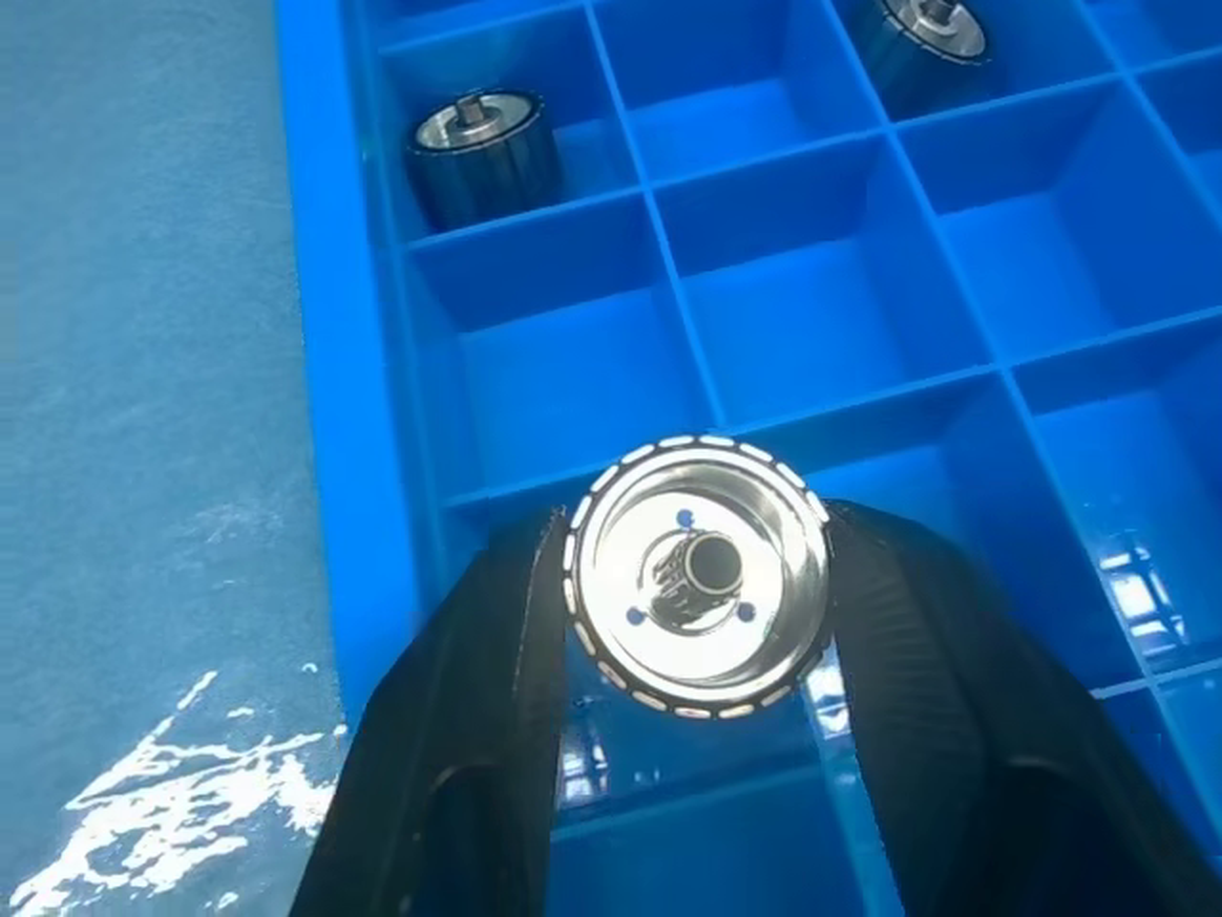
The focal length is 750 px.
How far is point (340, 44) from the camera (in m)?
0.15
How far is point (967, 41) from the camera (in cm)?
17.0
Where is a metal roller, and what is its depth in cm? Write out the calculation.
Location: (482, 153)
Edge pixels: (409, 174), (551, 138)
Size in the image = √((551 - 409)² + (174 - 138)²) = 146 px
Physical size ≈ 3.4 cm
Depth = focal length × physical size / size in the image = 750 × 3.4 / 146 = 17.5 cm
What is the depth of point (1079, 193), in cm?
16.7
